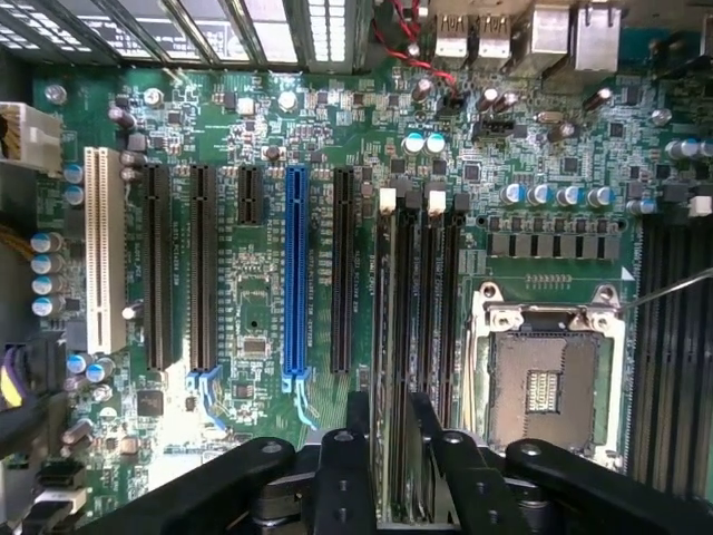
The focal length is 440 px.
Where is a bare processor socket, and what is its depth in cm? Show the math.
Position in the image: (545, 386)
Edges: (472, 372), (622, 377)
Apparent size = √((622 − 472)² + (377 − 372)²) = 150 px
True size ≈ 7.3 cm
Depth = focal length × true size ÷ apparent size = 440 × 7.3 ÷ 150 = 21.4 cm
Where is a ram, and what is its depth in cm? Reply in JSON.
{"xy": [387, 367], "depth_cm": 20.1}
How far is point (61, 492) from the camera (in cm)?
19.6
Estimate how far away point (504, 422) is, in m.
0.204
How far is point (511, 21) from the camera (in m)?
0.178
